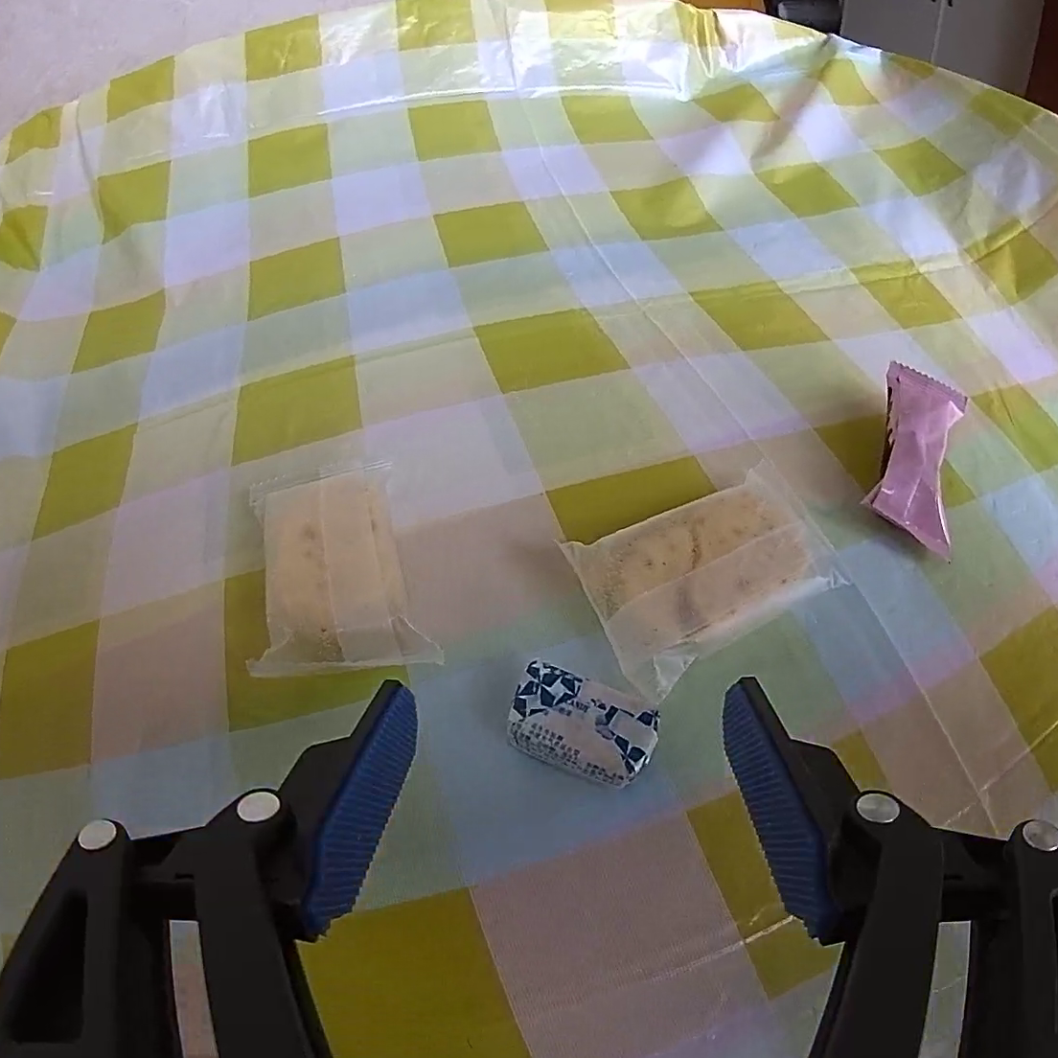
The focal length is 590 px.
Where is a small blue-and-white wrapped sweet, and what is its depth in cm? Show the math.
Location: (583, 736)
Endpoints: (512, 697), (652, 757)
Size in pixels = √((652 − 512)² + (757 − 697)²) = 152 px
Actual size ≈ 3.6 cm
Depth = focal length × actual size / size in pixels = 590 × 3.6 / 152 = 14.0 cm
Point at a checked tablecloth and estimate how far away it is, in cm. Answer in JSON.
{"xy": [667, 195], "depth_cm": 32.9}
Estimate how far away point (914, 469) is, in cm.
18.2
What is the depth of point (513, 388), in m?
0.232
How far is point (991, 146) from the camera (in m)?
0.286
